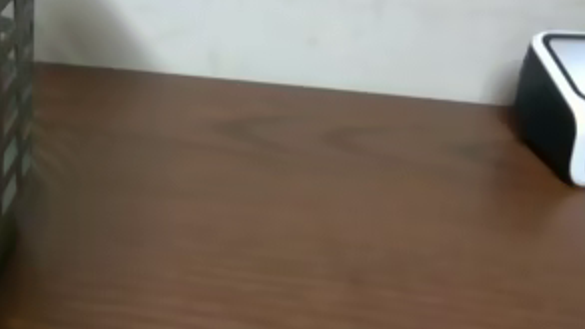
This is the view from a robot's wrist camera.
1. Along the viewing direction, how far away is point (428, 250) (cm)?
approx. 41.3 cm
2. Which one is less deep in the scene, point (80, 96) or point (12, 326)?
point (12, 326)
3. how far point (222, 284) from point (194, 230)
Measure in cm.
approx. 5.3 cm
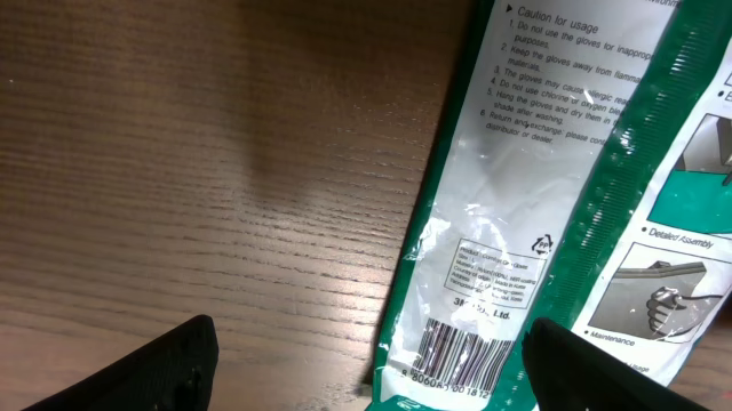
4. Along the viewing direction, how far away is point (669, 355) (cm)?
approx. 15.1 cm
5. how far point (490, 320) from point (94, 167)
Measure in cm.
approx. 15.9 cm
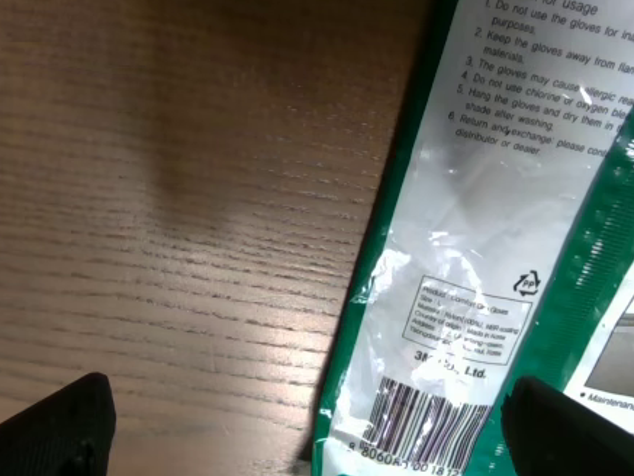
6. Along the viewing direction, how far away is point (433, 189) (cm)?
approx. 13.3 cm
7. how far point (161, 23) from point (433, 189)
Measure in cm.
approx. 8.6 cm
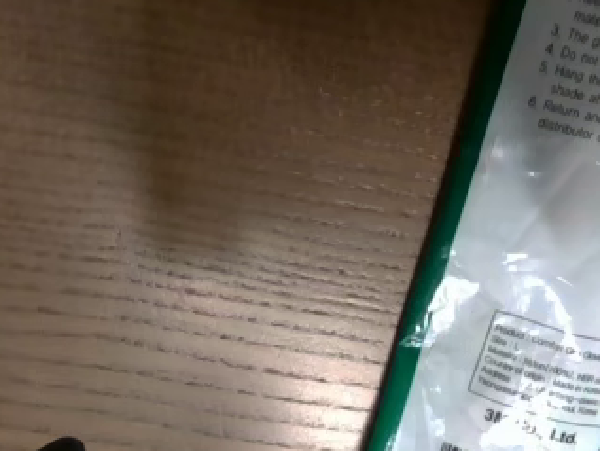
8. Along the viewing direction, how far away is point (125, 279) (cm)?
approx. 14.4 cm
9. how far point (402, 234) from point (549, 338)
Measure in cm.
approx. 4.0 cm
